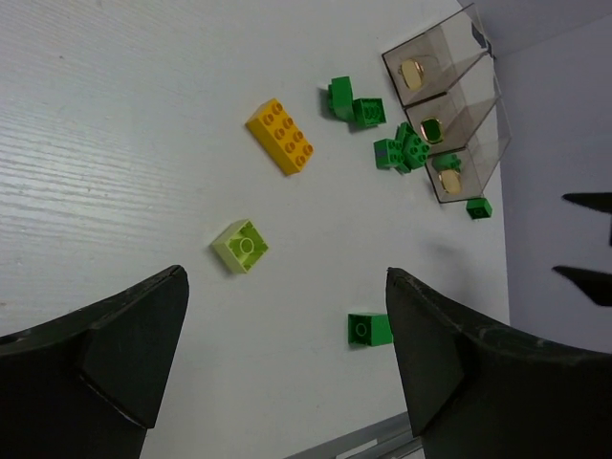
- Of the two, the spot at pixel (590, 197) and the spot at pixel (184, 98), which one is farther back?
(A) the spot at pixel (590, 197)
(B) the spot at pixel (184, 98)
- (A)
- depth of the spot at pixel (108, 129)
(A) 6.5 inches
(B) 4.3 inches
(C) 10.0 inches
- (C)
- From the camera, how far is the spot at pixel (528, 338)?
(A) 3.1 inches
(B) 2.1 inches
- (A)
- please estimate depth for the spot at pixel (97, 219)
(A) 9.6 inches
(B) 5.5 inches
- (A)
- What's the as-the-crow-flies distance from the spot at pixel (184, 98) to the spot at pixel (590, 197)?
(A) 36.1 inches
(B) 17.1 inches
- (B)
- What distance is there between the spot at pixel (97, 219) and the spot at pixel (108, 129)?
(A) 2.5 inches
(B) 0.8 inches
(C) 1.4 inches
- (A)
